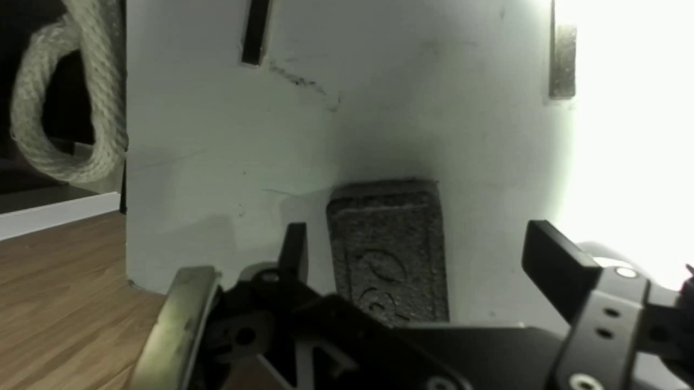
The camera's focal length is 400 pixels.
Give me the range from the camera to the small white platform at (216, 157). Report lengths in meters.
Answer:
approx. 0.211 m
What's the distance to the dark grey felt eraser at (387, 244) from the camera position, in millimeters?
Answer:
approx. 177 mm
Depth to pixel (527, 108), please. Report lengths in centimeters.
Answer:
approx. 18.1 cm
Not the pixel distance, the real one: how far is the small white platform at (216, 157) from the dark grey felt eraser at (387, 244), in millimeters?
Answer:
approx. 102 mm
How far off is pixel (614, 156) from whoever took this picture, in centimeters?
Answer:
approx. 17.8 cm
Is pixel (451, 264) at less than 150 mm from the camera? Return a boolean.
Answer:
false
